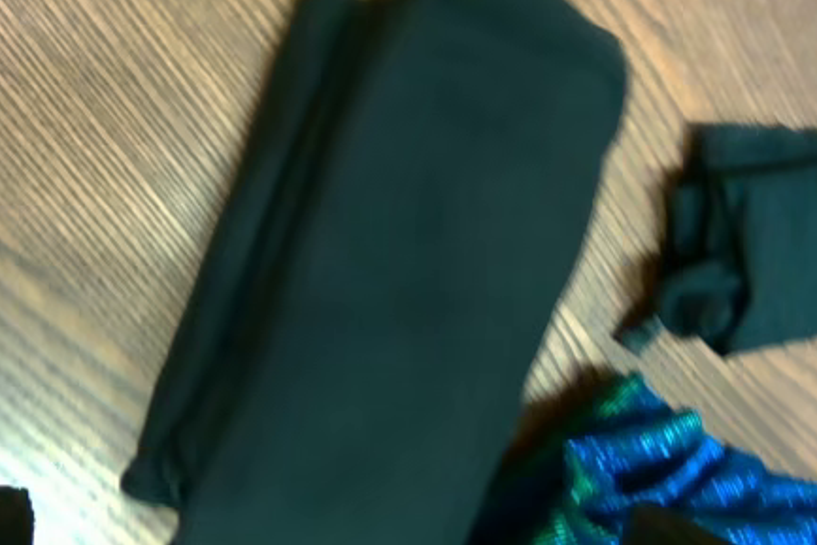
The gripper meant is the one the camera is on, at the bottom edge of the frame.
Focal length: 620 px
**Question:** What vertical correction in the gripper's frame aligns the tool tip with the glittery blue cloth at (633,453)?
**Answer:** 8.9 cm down

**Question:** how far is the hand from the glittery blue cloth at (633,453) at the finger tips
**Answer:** ~19.6 cm

